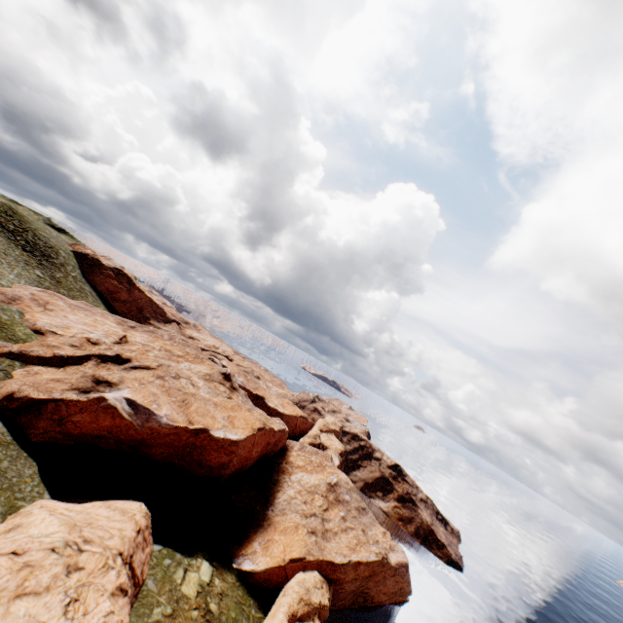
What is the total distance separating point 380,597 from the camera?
3744 centimetres

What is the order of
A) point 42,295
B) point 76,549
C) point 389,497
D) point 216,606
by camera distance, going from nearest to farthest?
point 76,549, point 216,606, point 42,295, point 389,497

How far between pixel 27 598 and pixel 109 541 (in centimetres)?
549

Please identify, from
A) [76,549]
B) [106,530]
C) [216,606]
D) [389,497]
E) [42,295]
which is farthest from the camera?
[389,497]

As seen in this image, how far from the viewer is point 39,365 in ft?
104

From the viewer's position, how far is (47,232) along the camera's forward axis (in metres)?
60.6

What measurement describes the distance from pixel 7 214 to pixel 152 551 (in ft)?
191

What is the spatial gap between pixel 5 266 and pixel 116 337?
56.5 feet

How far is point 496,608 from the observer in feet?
186

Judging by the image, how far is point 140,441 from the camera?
104ft

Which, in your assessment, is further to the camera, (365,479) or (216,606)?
(365,479)

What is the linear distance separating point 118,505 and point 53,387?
11.9 m

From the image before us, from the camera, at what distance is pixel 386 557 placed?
37844 mm

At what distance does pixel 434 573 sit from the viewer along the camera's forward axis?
5622cm

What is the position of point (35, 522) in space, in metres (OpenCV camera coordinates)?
(-17.03, 13.00, 19.22)

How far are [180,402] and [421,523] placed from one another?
194ft

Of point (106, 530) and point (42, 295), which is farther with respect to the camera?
point (42, 295)

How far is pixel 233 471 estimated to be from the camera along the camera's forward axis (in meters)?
42.6

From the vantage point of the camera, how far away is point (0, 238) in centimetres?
4753

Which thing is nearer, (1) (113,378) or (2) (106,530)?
(2) (106,530)

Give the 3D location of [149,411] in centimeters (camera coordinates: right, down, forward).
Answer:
(-1622, 998, 3117)

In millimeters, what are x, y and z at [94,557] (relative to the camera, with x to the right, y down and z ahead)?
(-13211, 14992, 19000)

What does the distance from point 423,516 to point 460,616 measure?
65.0 ft
